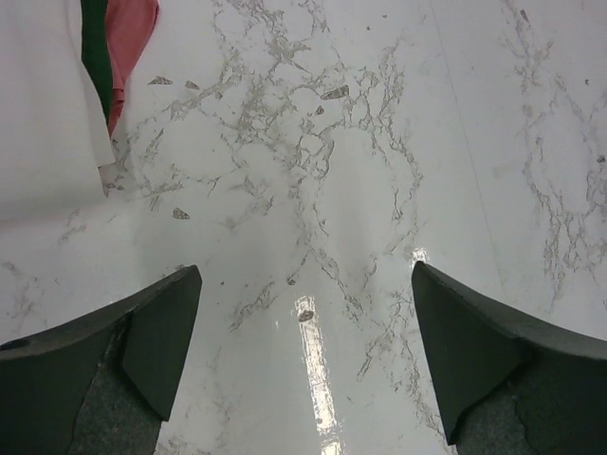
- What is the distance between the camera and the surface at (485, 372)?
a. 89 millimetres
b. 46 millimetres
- a. 89 millimetres
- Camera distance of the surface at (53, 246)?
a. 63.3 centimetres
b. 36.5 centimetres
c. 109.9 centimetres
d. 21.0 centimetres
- d. 21.0 centimetres
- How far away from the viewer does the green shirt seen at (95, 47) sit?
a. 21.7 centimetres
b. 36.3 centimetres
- a. 21.7 centimetres
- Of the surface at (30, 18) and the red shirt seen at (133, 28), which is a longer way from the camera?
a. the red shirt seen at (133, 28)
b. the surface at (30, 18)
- a. the red shirt seen at (133, 28)
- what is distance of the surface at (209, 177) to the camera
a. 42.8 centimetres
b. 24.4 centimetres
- b. 24.4 centimetres
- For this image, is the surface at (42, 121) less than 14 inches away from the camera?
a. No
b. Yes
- b. Yes
